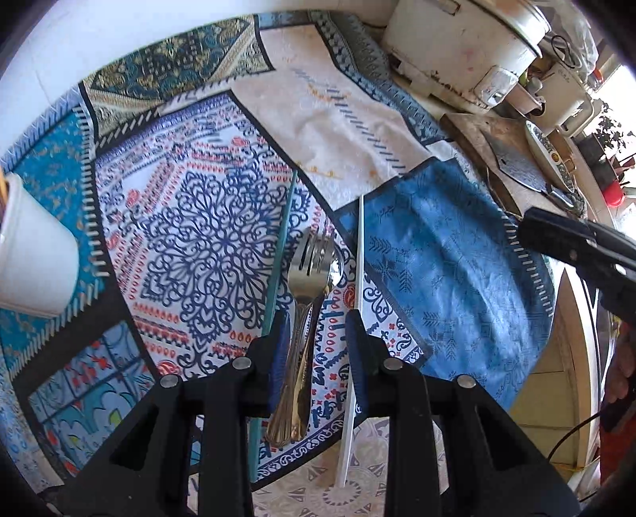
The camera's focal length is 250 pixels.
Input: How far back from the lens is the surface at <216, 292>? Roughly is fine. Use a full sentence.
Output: As far as I can tell, the surface at <216, 292> is 154 mm from the camera.
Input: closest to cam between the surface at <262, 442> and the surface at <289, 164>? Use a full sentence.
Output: Between the surface at <262, 442> and the surface at <289, 164>, the lens is nearest to the surface at <262, 442>.
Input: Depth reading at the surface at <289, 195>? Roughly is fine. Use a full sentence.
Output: The depth at the surface at <289, 195> is 182 mm.
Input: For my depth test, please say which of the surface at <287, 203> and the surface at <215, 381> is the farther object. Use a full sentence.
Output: Measured from the camera, the farther of the surface at <287, 203> and the surface at <215, 381> is the surface at <287, 203>.
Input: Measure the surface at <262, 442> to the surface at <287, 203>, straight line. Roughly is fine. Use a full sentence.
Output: The estimated distance from the surface at <287, 203> to the surface at <262, 442> is 175 mm.
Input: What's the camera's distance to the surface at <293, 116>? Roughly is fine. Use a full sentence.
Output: The camera is separated from the surface at <293, 116> by 221 mm.
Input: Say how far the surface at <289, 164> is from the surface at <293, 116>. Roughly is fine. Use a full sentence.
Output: The actual distance between the surface at <289, 164> and the surface at <293, 116> is close to 69 mm.
